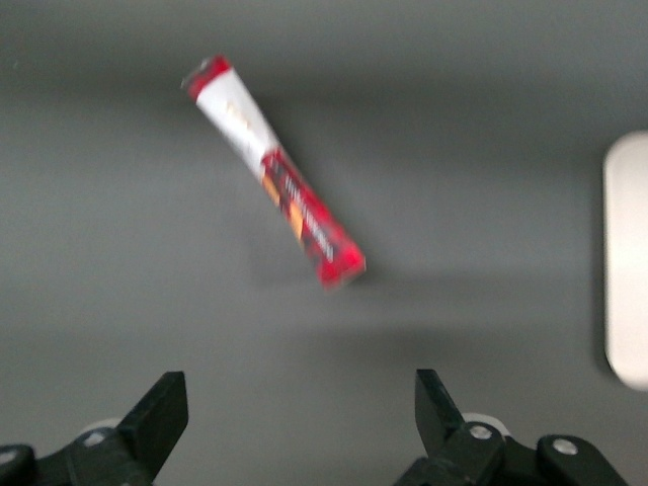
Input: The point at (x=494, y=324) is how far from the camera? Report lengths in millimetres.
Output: Estimated at 429 mm.
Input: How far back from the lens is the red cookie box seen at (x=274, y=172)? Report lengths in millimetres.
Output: That's 338 mm.
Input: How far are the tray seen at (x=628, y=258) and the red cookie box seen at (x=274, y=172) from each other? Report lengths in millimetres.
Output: 384 mm or so.
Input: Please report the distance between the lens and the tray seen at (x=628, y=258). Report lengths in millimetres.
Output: Roughly 419 mm from the viewpoint.
